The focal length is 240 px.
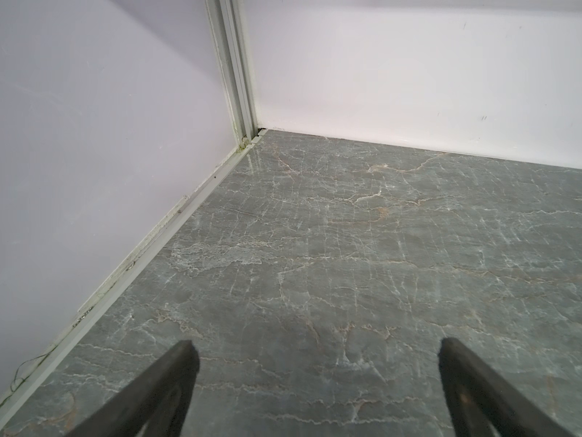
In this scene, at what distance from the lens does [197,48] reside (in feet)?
1.156

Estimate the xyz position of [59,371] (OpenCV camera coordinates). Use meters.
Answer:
(-0.173, 0.107, 0.202)

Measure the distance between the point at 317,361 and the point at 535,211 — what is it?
0.297 metres

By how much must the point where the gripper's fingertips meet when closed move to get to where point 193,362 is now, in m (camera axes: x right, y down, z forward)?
(-0.045, 0.002, 0.004)

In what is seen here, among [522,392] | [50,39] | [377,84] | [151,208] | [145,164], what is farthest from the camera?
[377,84]

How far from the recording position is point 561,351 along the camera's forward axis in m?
0.167

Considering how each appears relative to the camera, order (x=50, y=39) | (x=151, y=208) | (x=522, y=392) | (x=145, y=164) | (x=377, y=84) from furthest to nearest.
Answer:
(x=377, y=84)
(x=151, y=208)
(x=145, y=164)
(x=50, y=39)
(x=522, y=392)

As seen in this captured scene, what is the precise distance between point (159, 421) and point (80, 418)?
151 mm

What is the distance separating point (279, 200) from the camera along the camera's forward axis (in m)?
0.317

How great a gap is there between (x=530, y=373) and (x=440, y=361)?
0.142 m

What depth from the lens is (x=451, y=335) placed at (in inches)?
7.22

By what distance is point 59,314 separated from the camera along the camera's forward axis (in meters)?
0.255

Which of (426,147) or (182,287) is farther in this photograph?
(426,147)

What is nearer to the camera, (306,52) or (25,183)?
(25,183)

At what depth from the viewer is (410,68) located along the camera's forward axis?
1.123 ft

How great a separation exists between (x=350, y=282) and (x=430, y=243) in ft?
0.320

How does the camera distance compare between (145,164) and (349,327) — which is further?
(145,164)

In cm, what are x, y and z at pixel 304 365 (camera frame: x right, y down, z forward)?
(1.1, 10.2, 18.3)

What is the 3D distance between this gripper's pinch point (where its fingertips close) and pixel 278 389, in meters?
0.103

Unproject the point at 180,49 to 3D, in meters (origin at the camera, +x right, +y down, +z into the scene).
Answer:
(-0.140, -0.204, 0.327)

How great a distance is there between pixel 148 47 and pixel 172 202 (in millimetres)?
172

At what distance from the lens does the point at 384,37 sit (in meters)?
0.334

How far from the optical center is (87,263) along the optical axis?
0.270 m

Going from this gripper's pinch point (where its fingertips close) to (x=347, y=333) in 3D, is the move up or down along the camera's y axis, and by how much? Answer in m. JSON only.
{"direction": "down", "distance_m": 0.037}

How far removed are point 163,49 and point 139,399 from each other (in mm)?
348

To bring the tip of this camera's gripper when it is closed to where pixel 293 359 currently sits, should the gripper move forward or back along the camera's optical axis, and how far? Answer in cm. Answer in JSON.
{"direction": "forward", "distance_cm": 9.2}

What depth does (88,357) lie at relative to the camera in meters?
0.206
